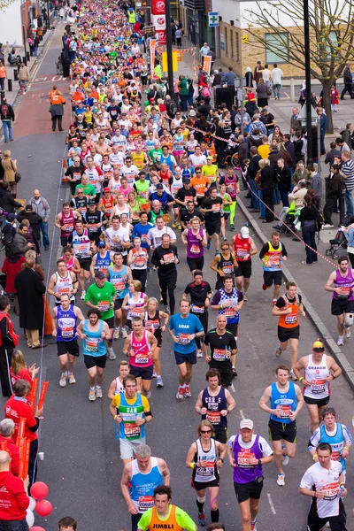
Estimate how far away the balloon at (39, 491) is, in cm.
1014.1
